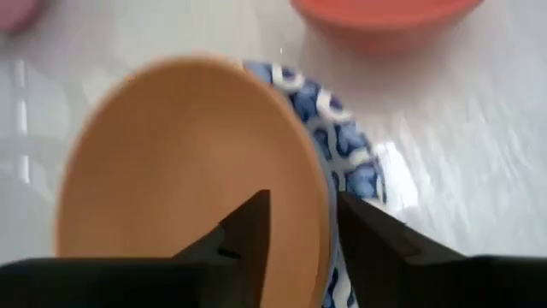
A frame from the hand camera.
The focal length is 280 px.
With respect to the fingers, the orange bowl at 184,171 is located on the left.
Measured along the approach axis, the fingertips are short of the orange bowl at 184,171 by 6.6 cm.
